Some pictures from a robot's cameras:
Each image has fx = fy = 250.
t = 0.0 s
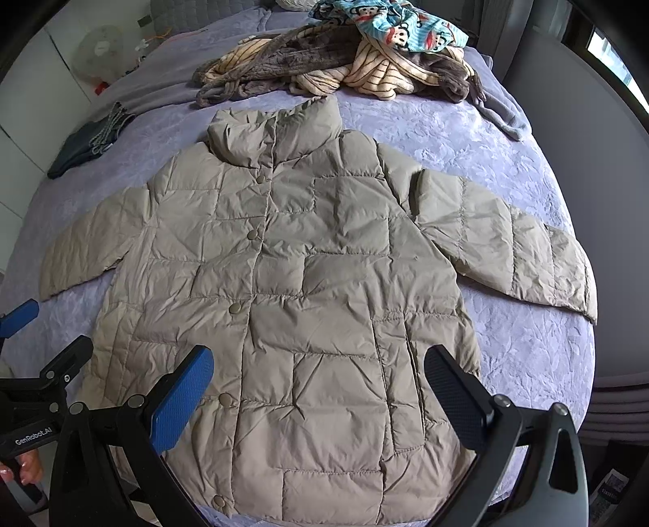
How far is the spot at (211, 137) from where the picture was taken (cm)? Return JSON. {"result_cm": 35.2}
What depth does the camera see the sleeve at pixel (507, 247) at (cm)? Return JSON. {"result_cm": 27.7}
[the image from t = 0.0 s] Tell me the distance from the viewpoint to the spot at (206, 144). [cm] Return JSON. {"result_cm": 35.9}
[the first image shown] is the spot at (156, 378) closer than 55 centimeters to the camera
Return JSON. {"result": true}
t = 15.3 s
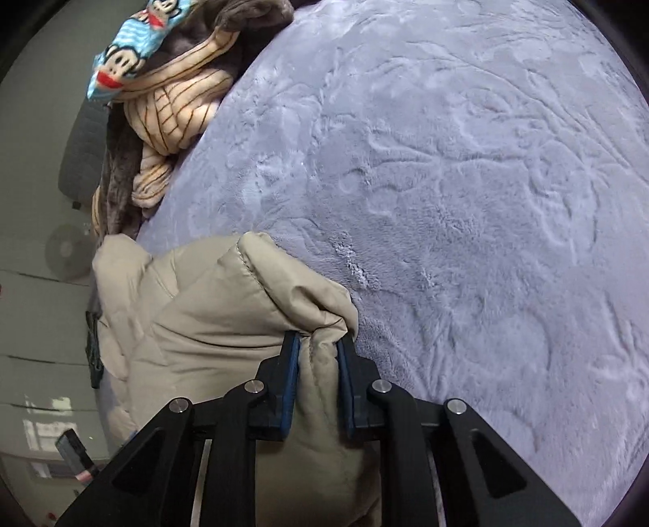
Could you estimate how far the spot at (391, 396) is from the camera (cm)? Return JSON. {"result_cm": 6.7}
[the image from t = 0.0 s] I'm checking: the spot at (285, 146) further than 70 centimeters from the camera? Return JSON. {"result": false}
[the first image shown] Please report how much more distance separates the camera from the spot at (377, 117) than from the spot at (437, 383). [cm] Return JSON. {"result_cm": 31.0}
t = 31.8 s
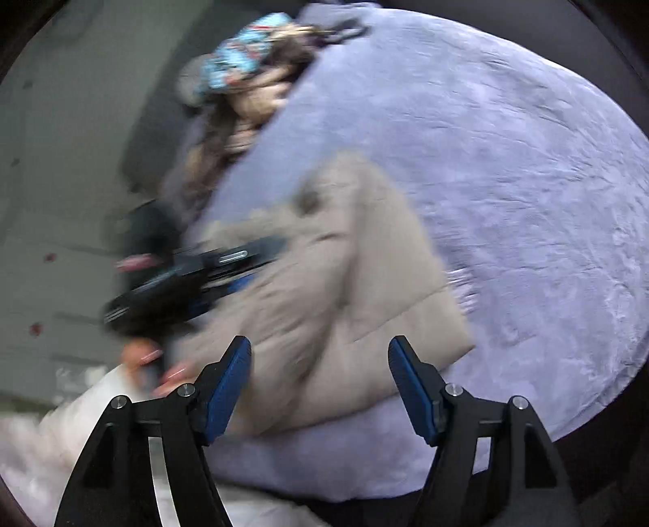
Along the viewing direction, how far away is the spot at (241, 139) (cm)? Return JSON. {"result_cm": 65.3}
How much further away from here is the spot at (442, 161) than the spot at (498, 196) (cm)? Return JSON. {"result_cm": 5.2}
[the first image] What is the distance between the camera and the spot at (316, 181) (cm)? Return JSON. {"result_cm": 33.6}
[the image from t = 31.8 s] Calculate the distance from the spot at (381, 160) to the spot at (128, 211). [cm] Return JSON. {"result_cm": 248.3}
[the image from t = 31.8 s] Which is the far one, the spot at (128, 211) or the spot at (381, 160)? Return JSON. {"result": "spot at (128, 211)"}
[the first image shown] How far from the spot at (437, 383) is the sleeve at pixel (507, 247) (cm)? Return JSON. {"result_cm": 30.1}
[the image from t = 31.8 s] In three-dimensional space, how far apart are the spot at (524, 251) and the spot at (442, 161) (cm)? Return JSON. {"result_cm": 14.0}
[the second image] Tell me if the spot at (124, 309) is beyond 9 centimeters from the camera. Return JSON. {"result": true}
